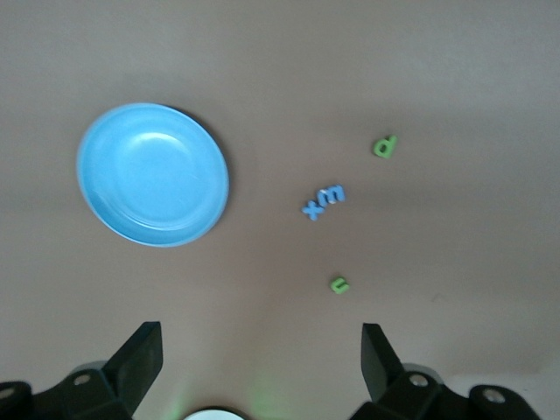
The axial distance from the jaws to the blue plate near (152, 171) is 321 mm.
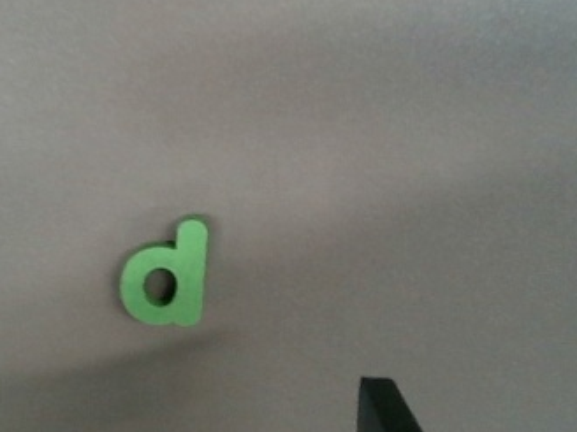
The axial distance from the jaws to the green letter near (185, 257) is 40 mm.
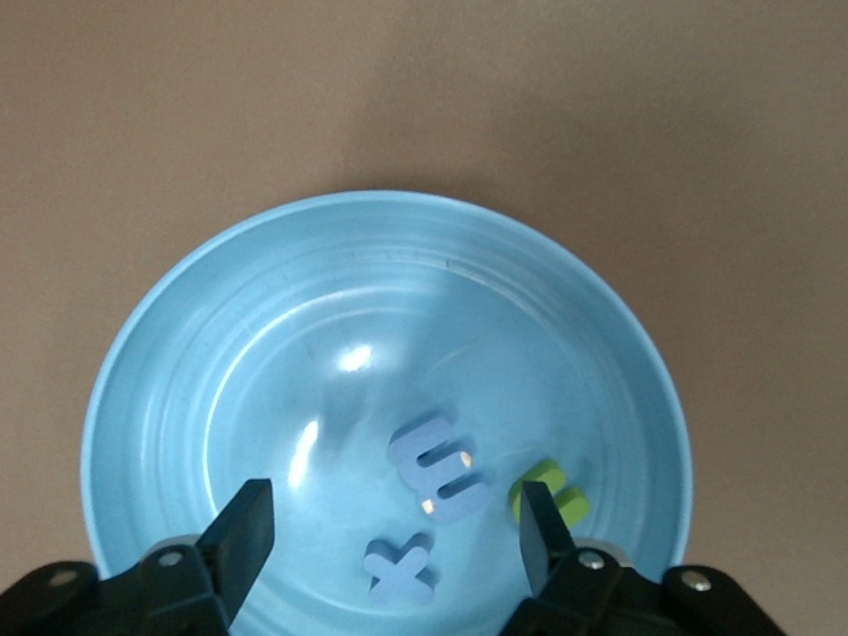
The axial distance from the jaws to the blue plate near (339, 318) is 22 mm.
